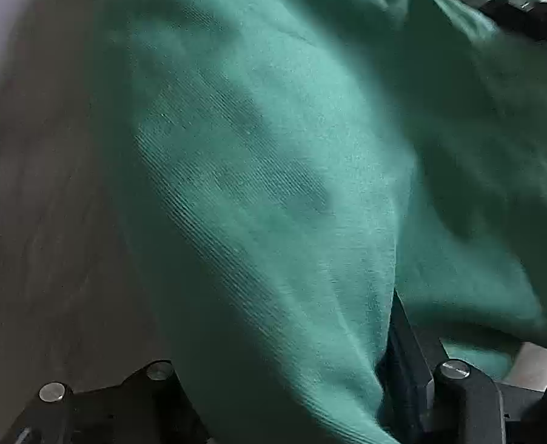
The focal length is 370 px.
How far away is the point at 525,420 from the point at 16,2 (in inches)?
11.17

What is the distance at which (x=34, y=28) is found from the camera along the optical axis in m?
0.16

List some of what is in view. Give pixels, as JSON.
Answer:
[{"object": "large green garment", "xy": [307, 127]}]

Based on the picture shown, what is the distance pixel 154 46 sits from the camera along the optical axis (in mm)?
92

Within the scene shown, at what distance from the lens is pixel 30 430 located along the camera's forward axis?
0.186 feet

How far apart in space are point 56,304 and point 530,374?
14.07 inches

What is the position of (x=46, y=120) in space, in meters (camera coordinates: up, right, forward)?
(0.049, -0.116, 0.158)

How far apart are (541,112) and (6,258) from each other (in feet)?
0.86

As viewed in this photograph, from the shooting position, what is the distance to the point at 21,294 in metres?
0.15

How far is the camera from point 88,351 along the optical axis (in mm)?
153

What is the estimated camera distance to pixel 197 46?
0.307 ft

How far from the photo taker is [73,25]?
0.551ft

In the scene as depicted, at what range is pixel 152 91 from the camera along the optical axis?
0.09m

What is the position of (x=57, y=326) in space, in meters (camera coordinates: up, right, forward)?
(-0.050, -0.102, 0.150)

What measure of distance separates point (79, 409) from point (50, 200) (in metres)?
0.12
